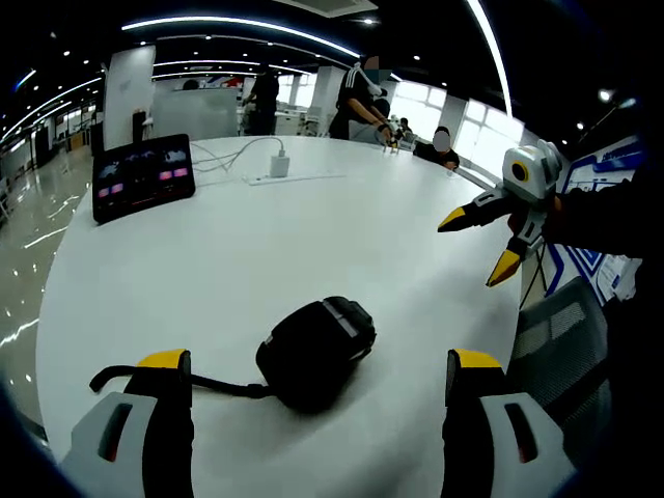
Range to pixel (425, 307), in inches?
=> 10.8
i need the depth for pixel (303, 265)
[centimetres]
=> 29.5
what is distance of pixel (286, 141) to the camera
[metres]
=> 0.959
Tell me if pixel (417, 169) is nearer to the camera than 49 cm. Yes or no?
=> No
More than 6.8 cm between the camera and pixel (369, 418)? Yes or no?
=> Yes
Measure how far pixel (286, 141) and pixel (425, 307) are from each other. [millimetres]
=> 975
